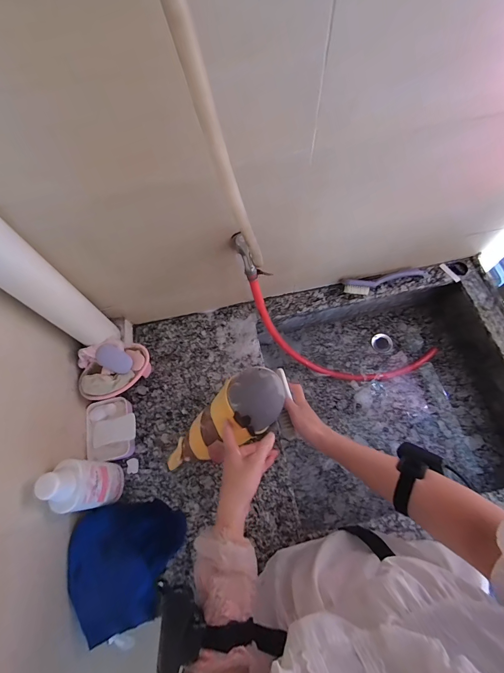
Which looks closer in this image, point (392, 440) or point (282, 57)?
point (282, 57)

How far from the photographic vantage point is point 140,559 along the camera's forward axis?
573 millimetres

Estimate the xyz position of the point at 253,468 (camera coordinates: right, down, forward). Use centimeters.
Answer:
(0.3, 19.4, 46.8)

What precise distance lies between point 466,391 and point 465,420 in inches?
3.02

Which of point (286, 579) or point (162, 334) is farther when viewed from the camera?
point (162, 334)

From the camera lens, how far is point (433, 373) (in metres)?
0.890

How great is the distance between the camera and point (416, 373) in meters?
0.894

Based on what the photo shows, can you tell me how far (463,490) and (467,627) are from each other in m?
0.200

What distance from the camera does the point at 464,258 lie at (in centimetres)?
85.1

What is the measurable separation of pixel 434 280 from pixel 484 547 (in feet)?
2.092

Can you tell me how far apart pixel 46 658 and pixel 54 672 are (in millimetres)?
25

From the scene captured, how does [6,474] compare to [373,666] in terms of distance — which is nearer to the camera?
[373,666]

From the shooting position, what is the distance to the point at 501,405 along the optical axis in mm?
813

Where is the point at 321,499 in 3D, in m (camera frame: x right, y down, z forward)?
(0.170, 0.395, 0.773)

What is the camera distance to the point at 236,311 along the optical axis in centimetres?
81.0

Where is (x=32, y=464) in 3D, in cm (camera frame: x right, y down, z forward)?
(-38.2, 22.3, 55.3)

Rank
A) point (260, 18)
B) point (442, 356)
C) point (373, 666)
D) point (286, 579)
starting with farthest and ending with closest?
point (442, 356) → point (286, 579) → point (260, 18) → point (373, 666)

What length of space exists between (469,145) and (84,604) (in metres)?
1.040

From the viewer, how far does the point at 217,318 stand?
2.644ft

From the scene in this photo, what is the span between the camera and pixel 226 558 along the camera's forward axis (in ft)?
1.253

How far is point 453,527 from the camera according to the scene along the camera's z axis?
0.403 m

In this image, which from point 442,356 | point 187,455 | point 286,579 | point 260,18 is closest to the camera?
point 260,18

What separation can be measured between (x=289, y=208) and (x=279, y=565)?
1.973 ft
